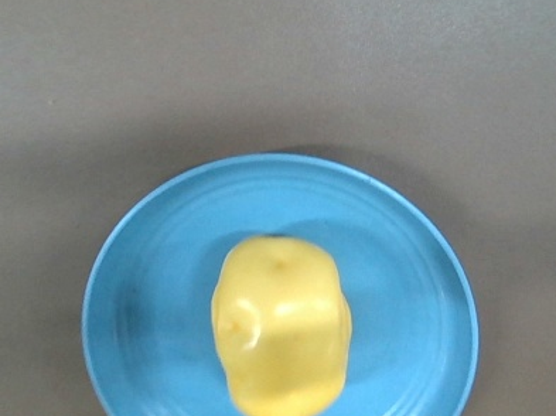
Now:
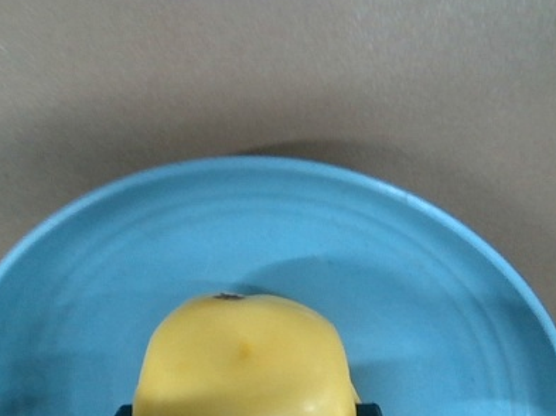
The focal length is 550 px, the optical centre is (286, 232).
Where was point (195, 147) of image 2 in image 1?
[244, 147]
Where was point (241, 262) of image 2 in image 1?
[270, 219]
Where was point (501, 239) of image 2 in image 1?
[435, 210]
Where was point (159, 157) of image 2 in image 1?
[220, 153]
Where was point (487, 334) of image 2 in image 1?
[423, 269]
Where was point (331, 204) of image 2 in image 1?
[327, 184]
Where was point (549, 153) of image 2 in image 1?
[465, 156]
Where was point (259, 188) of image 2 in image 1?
[283, 173]
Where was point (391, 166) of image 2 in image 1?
[365, 161]
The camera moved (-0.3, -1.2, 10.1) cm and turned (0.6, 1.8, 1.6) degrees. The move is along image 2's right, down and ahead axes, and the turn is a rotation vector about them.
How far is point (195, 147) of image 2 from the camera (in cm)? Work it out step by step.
Match in image 1: (244, 147)
Lens distortion: small
Corrected for the turn = (244, 147) rotated by (-0.6, -1.8, -1.6) degrees = (224, 154)
Parallax in x = 224 - 195 = 29 px
Pixels from centre = 224 - 286 = -62 px
Depth = (focal length * move right - pixels from centre * move ahead) / parallax = (550 * (-0.3) - (-62) * 10.1) / 29 = (-165 - (-626.2)) / 29 = 461.2 / 29 = 15.9 cm
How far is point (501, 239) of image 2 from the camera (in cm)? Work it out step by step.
Match in image 1: (435, 210)
Lens distortion: small
Corrected for the turn = (435, 210) rotated by (-0.6, -1.8, -1.6) degrees = (416, 212)
Parallax in x = 416 - 501 = -85 px
Pixels from centre = 416 - 286 = 130 px
Depth = (focal length * move right - pixels from centre * move ahead) / parallax = (550 * (-0.3) - 130 * 10.1) / (-85) = (-165 - 1313) / (-85) = -1478 / (-85) = 17.4 cm
